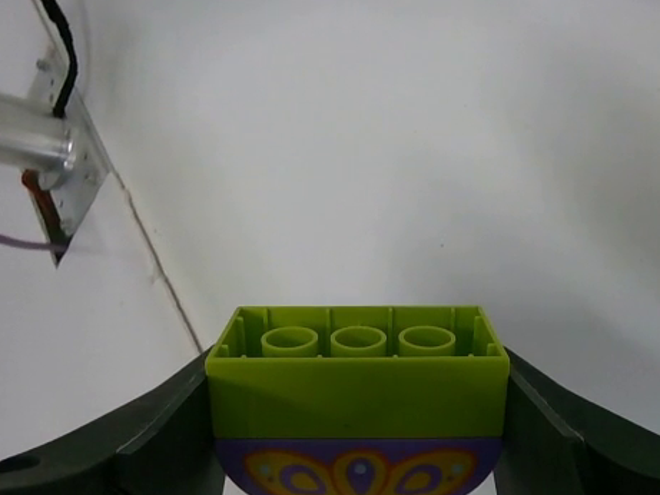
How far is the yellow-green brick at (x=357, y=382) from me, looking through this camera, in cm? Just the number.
11.5

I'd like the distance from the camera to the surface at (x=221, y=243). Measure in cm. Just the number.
41.5

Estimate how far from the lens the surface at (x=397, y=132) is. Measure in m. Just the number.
0.320

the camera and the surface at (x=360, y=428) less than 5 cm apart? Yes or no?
no

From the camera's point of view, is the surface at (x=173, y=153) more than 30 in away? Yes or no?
no

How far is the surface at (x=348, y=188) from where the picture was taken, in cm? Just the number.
34.1

